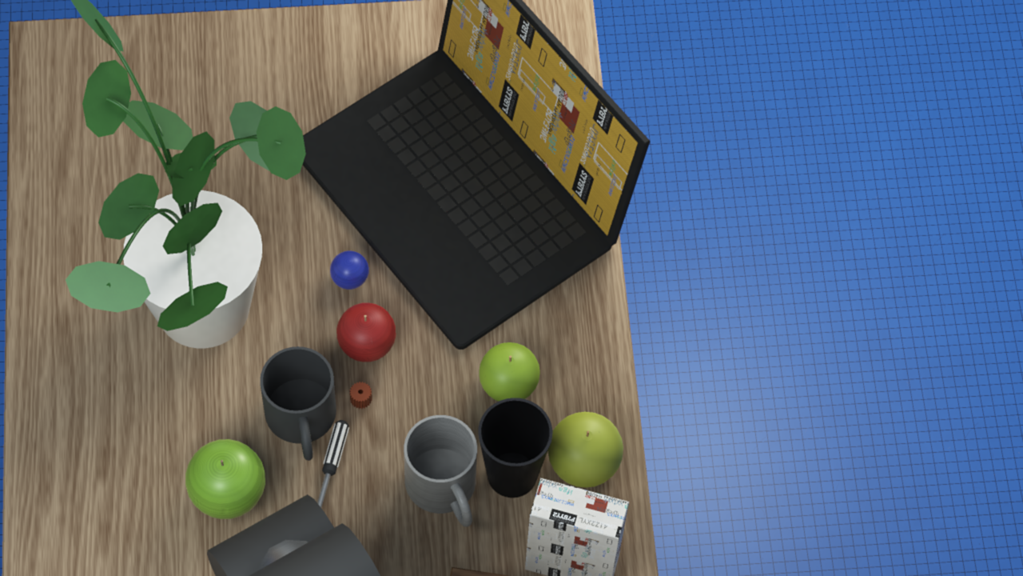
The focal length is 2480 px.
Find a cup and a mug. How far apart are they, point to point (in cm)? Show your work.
Cup: pixel (514, 445), depth ≈ 264.6 cm
Mug: pixel (441, 466), depth ≈ 265.0 cm
Gap across the image ≈ 8.1 cm
Depth gap = 265.0 - 264.6 = 0.4 cm
Distance = √(gap across the image² + depth gap²) = √(8.1² + 0.4²) = 8.1 cm
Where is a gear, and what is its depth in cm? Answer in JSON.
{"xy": [360, 395], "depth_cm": 266.9}
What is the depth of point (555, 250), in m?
2.762
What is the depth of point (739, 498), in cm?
340.8
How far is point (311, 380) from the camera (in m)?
2.691
